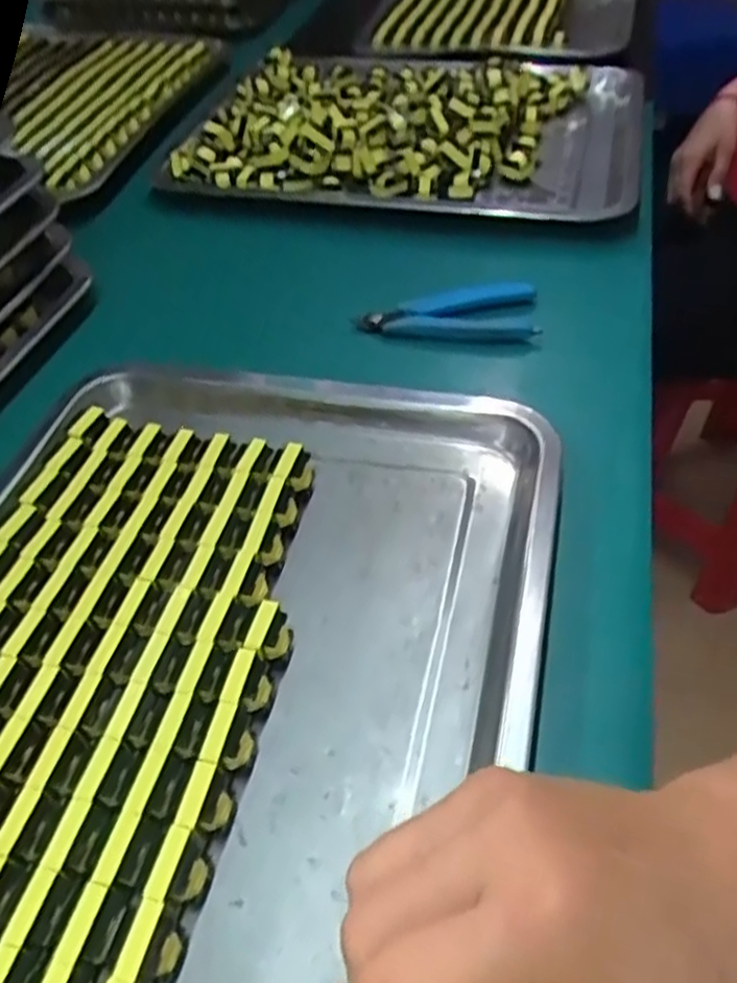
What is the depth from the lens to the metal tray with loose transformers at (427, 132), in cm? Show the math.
Opposite edges: (169, 151), (640, 184)
Real span across the view ≈ 40.8 cm
Span in the image = √((640 − 169)² + (184 − 151)²) = 472 px
Focal length ≈ 760 px
Distance from the camera = focal length × real span / span in the image = 760 × 40.8 / 472 = 65.7 cm
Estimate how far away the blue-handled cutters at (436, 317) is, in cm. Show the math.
Opposite edges: (355, 327), (537, 328)
Real span across the view ≈ 11.9 cm
Span in the image = √((537 − 355)² + (328 − 327)²) = 182 px
Distance from the camera = focal length × real span / span in the image = 760 × 11.9 / 182 = 49.7 cm
